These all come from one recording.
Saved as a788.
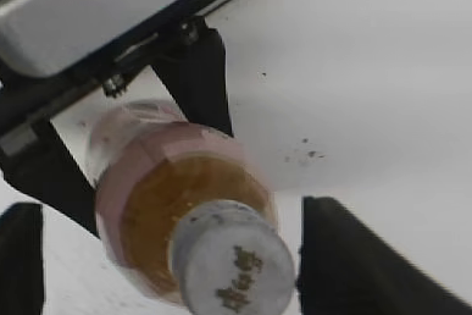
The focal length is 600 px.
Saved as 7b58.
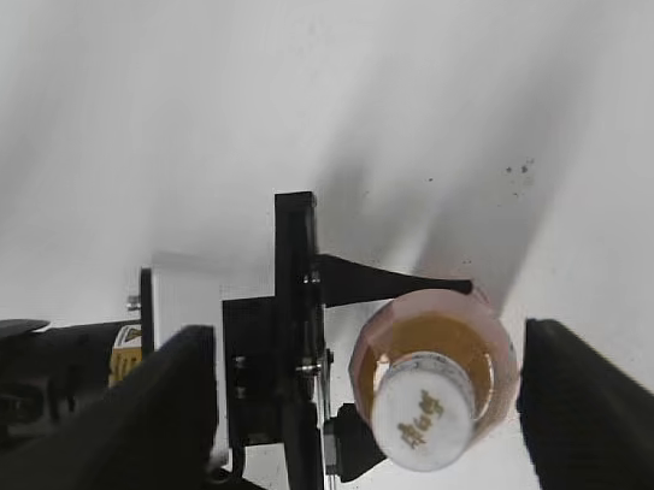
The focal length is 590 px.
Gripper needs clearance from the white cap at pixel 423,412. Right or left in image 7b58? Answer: Left.
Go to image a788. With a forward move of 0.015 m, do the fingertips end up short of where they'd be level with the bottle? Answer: Yes.
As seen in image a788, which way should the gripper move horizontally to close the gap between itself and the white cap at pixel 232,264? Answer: Right.
